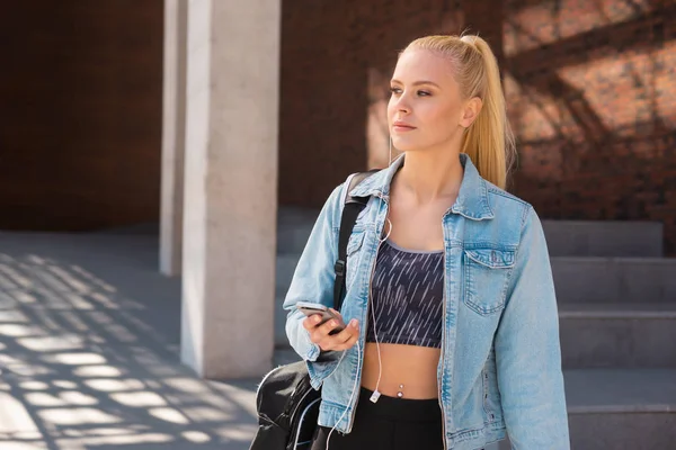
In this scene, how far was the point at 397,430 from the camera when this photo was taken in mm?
2064

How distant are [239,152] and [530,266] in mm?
4267

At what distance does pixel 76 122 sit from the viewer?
17.6 meters

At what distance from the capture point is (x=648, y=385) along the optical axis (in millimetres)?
4996

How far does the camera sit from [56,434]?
15.5ft

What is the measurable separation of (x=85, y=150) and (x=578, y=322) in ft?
46.2

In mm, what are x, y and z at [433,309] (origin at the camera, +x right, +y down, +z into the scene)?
(243, 217, 2105)

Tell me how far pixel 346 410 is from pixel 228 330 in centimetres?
420

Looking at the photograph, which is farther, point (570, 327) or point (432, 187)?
point (570, 327)

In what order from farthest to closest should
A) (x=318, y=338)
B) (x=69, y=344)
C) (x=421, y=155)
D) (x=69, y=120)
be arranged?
1. (x=69, y=120)
2. (x=69, y=344)
3. (x=421, y=155)
4. (x=318, y=338)

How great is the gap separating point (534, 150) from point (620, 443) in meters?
5.46

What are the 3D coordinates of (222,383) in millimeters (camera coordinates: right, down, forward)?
(-845, 1158, 6043)

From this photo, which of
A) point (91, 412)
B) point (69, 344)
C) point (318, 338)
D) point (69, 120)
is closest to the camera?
point (318, 338)

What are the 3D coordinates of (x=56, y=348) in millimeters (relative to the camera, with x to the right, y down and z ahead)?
(-2290, 1005, 6730)

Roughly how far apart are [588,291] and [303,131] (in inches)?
325

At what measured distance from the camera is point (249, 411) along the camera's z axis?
5309 mm

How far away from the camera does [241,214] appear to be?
6.15m

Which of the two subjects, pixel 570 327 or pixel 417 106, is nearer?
pixel 417 106

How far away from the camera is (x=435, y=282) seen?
2.10 m

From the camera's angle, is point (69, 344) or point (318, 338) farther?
point (69, 344)

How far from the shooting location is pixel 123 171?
694 inches

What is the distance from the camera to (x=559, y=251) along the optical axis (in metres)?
7.77

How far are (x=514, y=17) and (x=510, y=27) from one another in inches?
5.0
